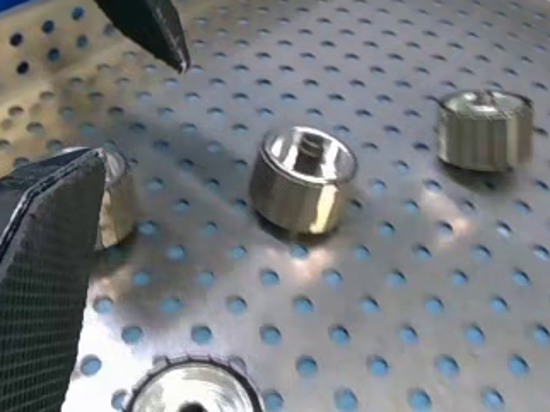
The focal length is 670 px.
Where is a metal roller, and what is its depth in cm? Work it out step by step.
Pixel: (304, 168)
Edges: (287, 229), (316, 129)
Size in the image = √((316 − 287)² + (229 − 129)²) = 104 px
Physical size ≈ 3.6 cm
Distance from the camera = focal length × physical size ÷ size in the image = 670 × 3.6 ÷ 104 = 23.2 cm
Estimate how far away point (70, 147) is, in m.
0.269
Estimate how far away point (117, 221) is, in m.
0.222
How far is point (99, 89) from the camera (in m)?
0.298
